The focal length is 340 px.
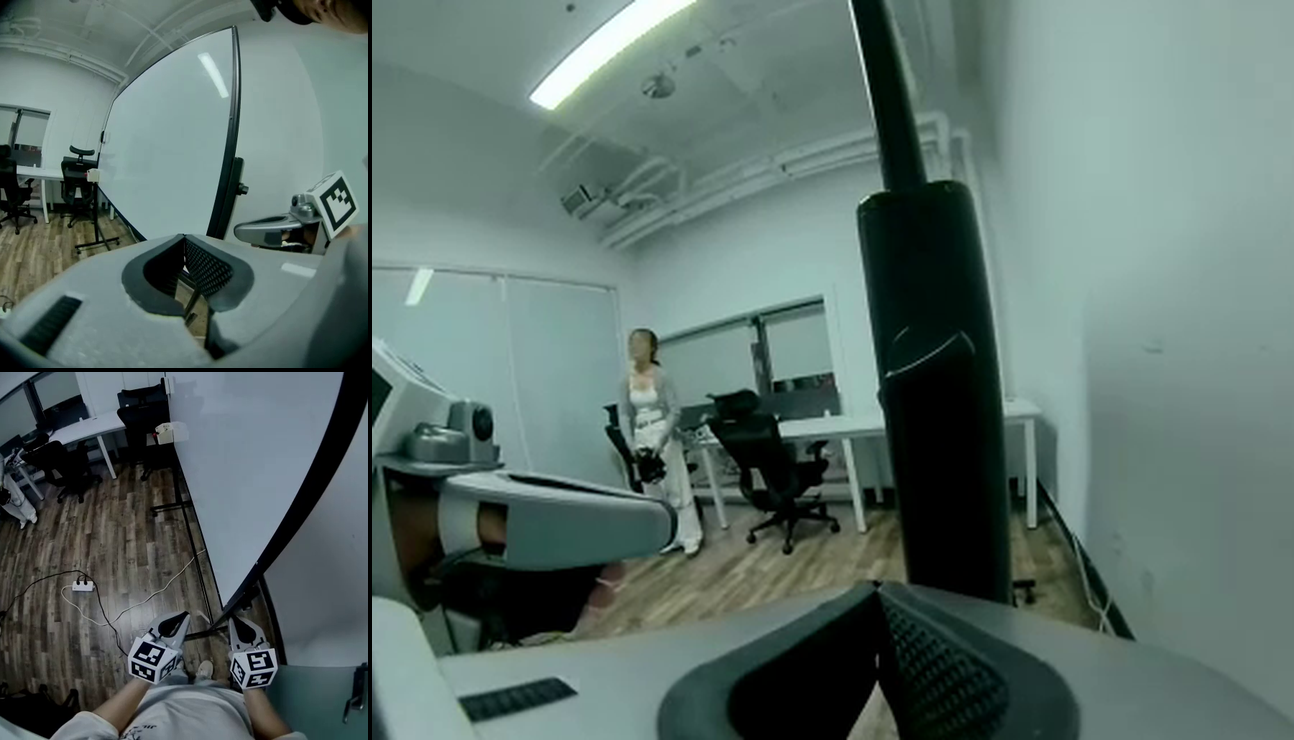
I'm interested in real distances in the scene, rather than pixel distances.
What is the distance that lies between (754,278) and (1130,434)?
3069 mm

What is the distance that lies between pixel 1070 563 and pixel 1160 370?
118.5cm

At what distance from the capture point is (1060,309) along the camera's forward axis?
1513mm

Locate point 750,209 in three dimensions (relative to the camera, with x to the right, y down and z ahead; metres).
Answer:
(-0.811, -1.543, 3.197)

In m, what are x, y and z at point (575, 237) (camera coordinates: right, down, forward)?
(-2.648, -1.387, 3.119)

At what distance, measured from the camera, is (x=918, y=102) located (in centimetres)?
236.4

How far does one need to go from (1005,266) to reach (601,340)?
3789 mm

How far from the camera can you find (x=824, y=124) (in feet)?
9.837

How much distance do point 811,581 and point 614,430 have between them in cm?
216.7

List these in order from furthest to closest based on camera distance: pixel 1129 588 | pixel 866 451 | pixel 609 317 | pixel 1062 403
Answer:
pixel 609 317 > pixel 866 451 > pixel 1062 403 > pixel 1129 588

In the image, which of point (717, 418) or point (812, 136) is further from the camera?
point (812, 136)

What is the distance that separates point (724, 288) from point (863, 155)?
5.688 feet

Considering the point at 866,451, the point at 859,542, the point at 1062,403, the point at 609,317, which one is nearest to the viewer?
the point at 1062,403

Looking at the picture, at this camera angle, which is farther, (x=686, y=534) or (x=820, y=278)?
(x=820, y=278)

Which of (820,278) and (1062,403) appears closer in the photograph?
(1062,403)

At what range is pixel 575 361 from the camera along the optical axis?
2971 millimetres

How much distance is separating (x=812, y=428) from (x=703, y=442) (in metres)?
0.916

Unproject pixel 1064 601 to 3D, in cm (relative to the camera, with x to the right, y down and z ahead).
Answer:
(97.3, 97.8, 107.2)

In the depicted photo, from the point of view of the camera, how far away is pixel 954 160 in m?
2.585

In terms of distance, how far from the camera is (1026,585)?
3.952ft

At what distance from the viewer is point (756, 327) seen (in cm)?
329.9

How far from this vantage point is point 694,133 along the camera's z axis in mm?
2957

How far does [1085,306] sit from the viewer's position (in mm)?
1182
